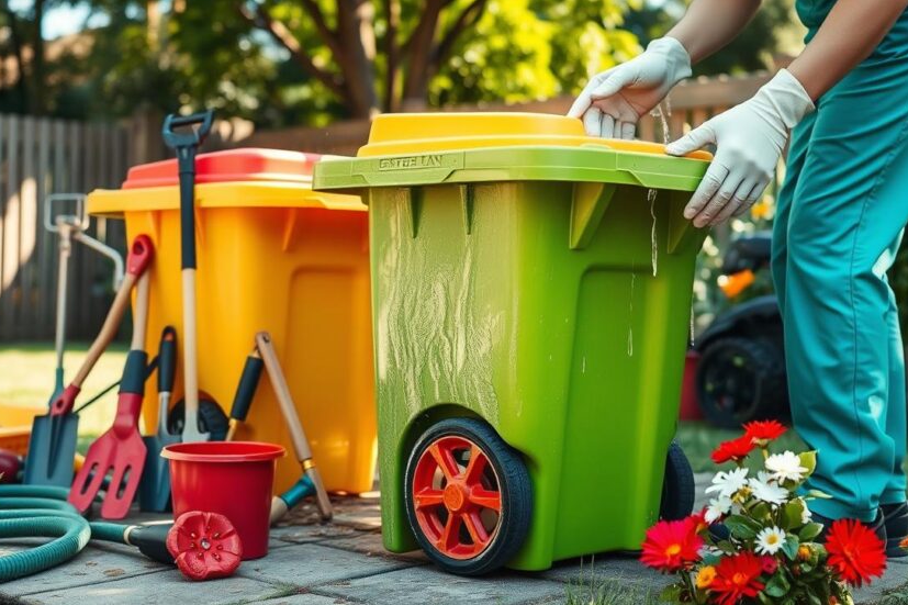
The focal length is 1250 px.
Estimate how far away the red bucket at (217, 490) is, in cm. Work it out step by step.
Edges: (161, 453), (283, 453)
True size ≈ 24.6 cm
Apparent size = 283 - 161 = 122 px
Distance from the camera = focal length * true size / apparent size = 1250 * 24.6 / 122 = 252.0 cm
